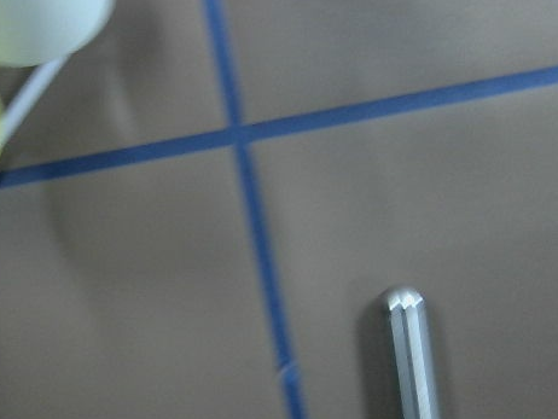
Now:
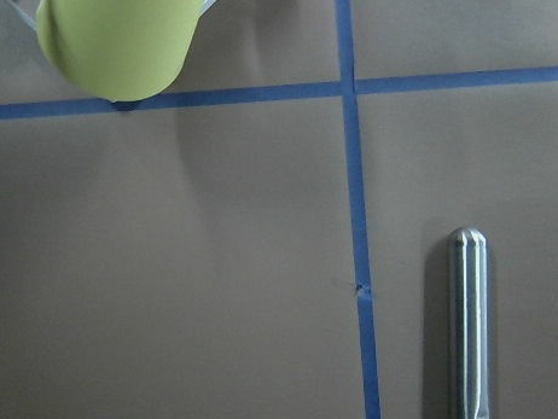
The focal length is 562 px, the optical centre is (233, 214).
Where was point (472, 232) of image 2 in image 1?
[406, 292]
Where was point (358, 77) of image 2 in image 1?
[248, 122]
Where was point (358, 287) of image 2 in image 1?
[279, 368]
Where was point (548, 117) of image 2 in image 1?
[486, 141]
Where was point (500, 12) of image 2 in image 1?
[412, 21]
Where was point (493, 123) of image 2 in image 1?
[418, 156]
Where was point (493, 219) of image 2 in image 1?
[429, 271]
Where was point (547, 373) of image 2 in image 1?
out of view
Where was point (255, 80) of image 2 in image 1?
[128, 139]
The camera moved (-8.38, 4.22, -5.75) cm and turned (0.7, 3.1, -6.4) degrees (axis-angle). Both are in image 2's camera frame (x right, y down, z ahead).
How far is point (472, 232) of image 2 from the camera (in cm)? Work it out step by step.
Match in image 1: (406, 292)
Lens distortion: small
Without the rotation = (406, 292) rotated by (-0.7, -3.1, 6.4) degrees = (364, 315)
Disparity in x = 364 - 472 = -108 px
Pixels from centre = 364 - 233 = 131 px
Depth = (focal length × move right - pixels from centre × move ahead) / disparity = (562 × (-8.38) - 131 × (-5.75)) / (-108) = (-4709.56 - (-753.25)) / (-108) = -3956.31 / (-108) = 36.6 cm
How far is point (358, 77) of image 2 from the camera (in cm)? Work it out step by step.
Match in image 1: (248, 122)
Lens distortion: small
Without the rotation = (248, 122) rotated by (-0.7, -3.1, 6.4) degrees = (227, 130)
Disparity in x = 227 - 358 = -131 px
Pixels from centre = 227 - 233 = -6 px
Depth = (focal length × move right - pixels from centre × move ahead) / disparity = (562 × (-8.38) - (-6) × (-5.75)) / (-131) = (-4709.56 - 34.5) / (-131) = -4744.06 / (-131) = 36.2 cm
